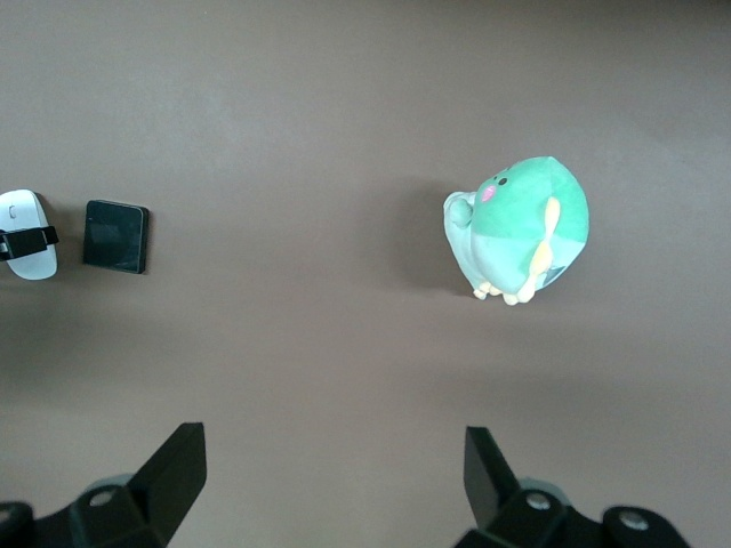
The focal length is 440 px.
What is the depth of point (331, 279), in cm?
56.4
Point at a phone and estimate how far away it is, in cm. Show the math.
Pixel: (115, 233)
Edges: (113, 268), (118, 203)
Size in pixels = √((118 − 113)² + (268 − 203)²) = 65 px
Real size ≈ 8.2 cm
Depth = focal length × real size / size in pixels = 440 × 8.2 / 65 = 55.5 cm
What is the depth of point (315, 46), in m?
0.525
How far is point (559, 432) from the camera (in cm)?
58.4
